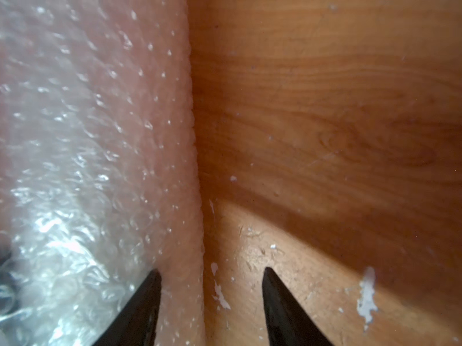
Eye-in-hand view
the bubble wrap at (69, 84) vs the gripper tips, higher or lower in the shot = higher
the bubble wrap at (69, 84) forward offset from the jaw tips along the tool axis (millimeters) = 17
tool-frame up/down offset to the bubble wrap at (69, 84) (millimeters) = 82 up
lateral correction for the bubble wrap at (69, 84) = left
